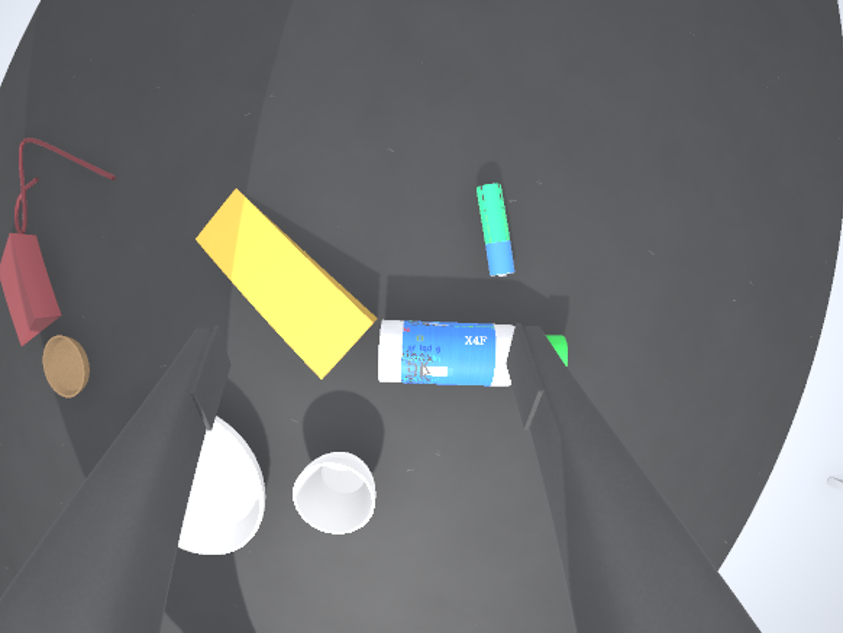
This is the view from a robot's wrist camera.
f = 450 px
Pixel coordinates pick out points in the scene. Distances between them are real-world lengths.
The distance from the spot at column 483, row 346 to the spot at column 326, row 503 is 17.4 centimeters.
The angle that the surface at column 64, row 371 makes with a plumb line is 90 deg.
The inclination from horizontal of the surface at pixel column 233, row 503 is 0 deg.
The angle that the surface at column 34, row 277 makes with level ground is 90 deg.
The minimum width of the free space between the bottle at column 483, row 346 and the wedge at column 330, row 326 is 0.5 centimeters.
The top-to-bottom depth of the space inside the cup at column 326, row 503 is 4.4 centimeters.
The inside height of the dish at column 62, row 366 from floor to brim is 0.9 centimeters.
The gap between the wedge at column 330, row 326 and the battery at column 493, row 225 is 8.8 centimeters.
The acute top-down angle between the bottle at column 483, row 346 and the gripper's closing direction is 3 deg.
